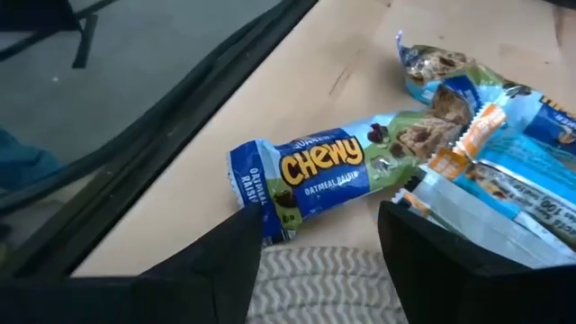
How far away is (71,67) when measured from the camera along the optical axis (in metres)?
1.109

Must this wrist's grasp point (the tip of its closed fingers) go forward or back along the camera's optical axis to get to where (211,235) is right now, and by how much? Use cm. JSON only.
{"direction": "back", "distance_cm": 3.3}

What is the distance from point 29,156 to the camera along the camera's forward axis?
2.350ft

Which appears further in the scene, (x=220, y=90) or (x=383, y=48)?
(x=383, y=48)

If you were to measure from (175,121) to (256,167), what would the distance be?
64 mm

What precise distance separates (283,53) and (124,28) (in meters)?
1.410

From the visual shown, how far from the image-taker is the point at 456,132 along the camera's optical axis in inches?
5.08

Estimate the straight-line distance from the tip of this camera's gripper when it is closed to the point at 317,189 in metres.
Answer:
0.009

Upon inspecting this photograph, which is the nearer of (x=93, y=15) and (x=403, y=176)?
(x=403, y=176)

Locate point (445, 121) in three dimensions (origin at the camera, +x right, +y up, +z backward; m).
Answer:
(0.072, 0.019, -0.133)

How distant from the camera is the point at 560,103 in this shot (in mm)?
192

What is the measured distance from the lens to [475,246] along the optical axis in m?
0.069

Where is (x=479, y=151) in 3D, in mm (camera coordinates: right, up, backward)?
(85, 5, -128)

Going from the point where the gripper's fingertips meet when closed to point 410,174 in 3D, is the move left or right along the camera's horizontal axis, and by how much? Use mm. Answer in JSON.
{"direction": "right", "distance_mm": 41}

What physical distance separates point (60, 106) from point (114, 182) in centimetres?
114.4

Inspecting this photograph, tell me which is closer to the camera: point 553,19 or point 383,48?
point 383,48

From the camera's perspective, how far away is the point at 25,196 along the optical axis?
0.365 feet

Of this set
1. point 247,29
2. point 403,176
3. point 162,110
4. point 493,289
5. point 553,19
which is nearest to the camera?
point 493,289

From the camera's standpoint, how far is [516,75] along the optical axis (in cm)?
20.7

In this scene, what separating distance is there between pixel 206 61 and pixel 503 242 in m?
0.172

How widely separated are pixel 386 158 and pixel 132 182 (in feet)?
0.354

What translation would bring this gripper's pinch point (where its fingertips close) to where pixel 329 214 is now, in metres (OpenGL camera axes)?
(0.007, -0.004, -0.016)

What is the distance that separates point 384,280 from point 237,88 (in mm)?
125

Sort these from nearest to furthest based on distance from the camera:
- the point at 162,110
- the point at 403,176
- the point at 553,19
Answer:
the point at 403,176, the point at 162,110, the point at 553,19

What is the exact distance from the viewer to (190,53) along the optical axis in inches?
48.43

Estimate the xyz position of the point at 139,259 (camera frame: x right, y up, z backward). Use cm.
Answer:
(-5.4, -3.5, -10.6)

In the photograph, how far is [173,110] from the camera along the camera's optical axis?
0.152 metres
